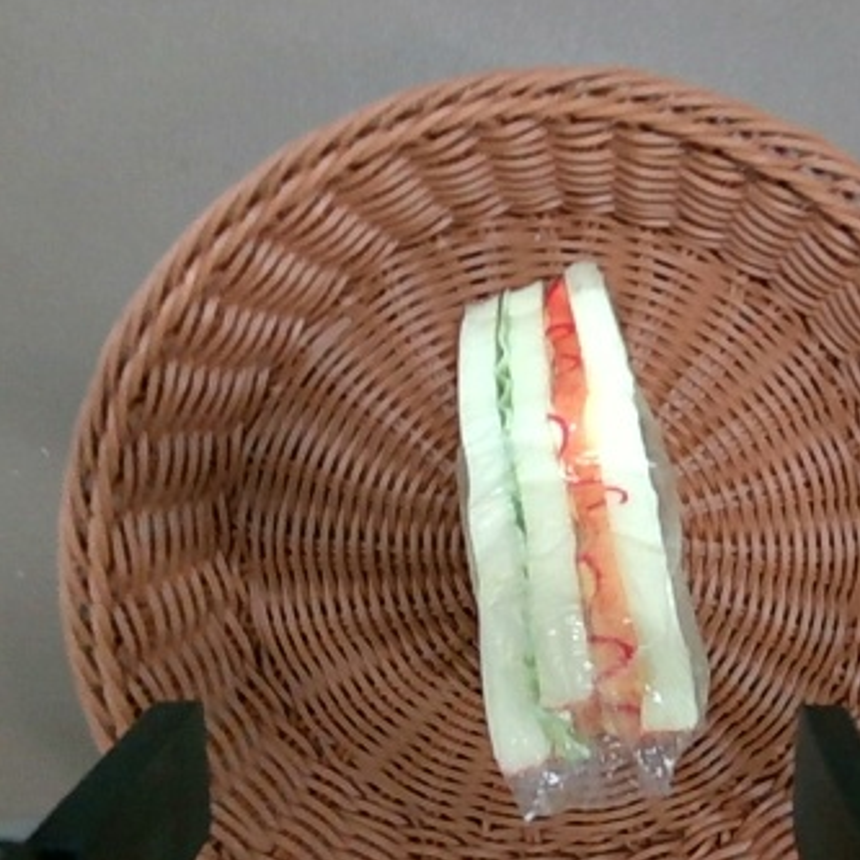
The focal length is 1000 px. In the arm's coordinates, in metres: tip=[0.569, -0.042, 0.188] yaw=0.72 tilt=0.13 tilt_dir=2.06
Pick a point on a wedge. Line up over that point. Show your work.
Wedge: pixel (561, 533)
Going straight down, the gripper lands at: (520, 611)
Error right in the picture ≈ 0.010 m
Error up in the picture ≈ 0.016 m
Picture right, in the arm's axes = (cos(yaw), sin(yaw)) = (cos(0.72), sin(0.72)) = (0.752, 0.659)
Picture up, in the arm's axes = (-sin(yaw), cos(yaw)) = (-0.659, 0.752)
Move = error right × picture right + error up × picture up = 0.010 × (0.752, 0.659) + 0.016 × (-0.659, 0.752) = (-0.003, 0.019) m
Target = tip + move = (0.569, -0.042) + (-0.003, 0.019) = (0.566, -0.023) m
Distance to move = √((-0.003)² + 0.019²) = 0.019 m
Lined up before the move (within 0.02 m)? 0.019 < 0.02, so yes
